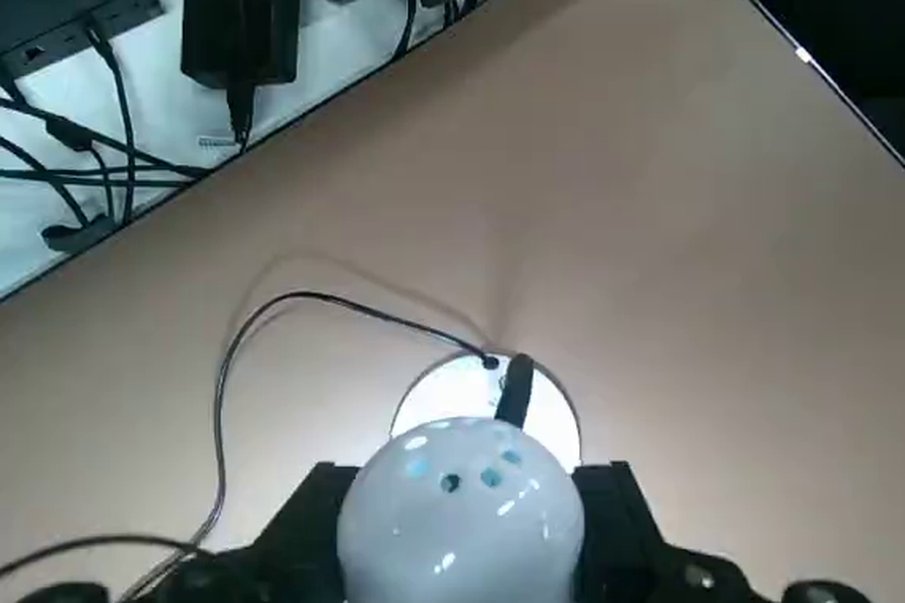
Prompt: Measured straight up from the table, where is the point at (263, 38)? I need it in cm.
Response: 4.6

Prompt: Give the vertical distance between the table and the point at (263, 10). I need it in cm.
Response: 5.3

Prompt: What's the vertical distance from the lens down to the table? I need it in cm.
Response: 47.5

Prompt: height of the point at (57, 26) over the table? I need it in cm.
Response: 2.3

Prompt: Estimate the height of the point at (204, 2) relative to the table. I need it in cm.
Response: 3.9

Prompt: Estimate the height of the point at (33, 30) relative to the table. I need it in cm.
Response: 2.6

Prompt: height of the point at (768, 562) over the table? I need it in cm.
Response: 0.0

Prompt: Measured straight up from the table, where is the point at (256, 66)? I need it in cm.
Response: 3.6

